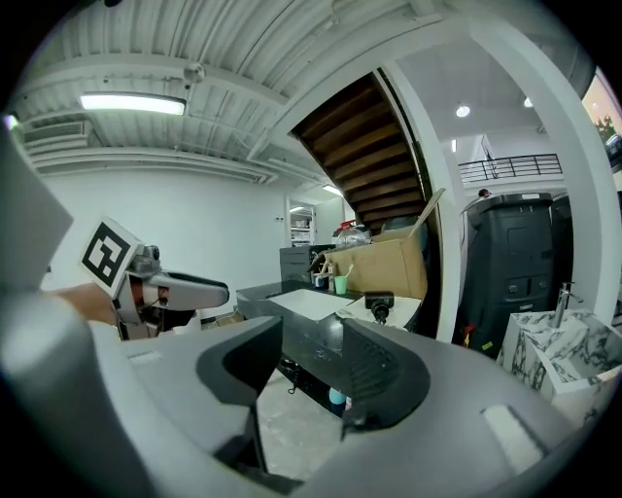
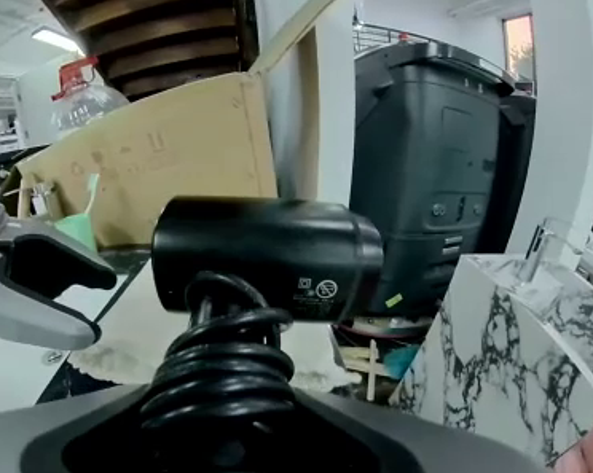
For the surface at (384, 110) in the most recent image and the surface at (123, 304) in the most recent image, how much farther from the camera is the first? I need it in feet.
1.6 feet
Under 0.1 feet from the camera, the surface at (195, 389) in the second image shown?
nope
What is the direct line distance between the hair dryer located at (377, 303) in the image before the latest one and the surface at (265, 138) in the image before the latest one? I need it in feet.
7.1 feet
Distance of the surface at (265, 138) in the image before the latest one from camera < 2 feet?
nope
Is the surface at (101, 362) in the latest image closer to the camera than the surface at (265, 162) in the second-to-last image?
yep
